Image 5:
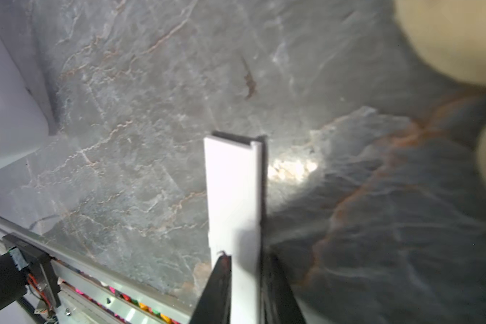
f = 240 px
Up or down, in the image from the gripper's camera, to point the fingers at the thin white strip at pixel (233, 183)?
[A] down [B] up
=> [B] up
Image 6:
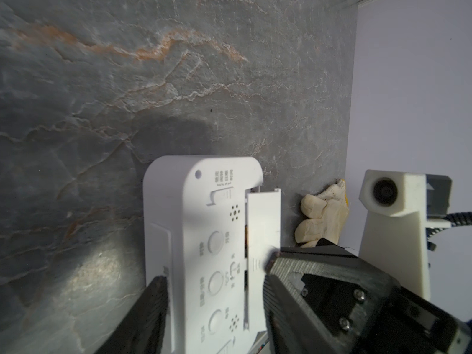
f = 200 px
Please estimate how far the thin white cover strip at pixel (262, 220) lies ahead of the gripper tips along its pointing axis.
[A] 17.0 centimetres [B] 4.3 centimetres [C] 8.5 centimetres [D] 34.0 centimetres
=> [B] 4.3 centimetres
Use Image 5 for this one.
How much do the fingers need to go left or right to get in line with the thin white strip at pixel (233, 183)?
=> 0.5 centimetres to the left.
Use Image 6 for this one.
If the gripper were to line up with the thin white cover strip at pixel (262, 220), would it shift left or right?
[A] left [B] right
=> [B] right
